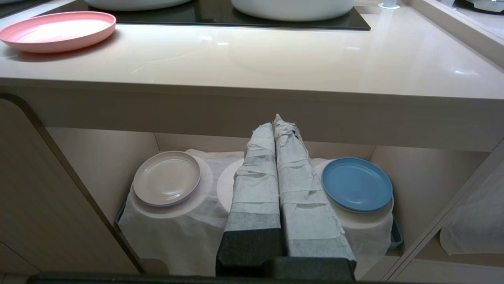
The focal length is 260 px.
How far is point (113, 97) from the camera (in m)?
0.386
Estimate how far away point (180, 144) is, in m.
0.915
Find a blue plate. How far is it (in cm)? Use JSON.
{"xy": [357, 184], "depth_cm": 73.9}
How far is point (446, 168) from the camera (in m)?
0.515
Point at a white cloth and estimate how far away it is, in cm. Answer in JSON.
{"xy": [473, 230], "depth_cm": 67.5}
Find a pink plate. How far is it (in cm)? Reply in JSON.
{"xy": [63, 32], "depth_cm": 52.6}
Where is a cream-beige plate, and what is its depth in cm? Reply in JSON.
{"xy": [168, 174], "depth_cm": 76.4}
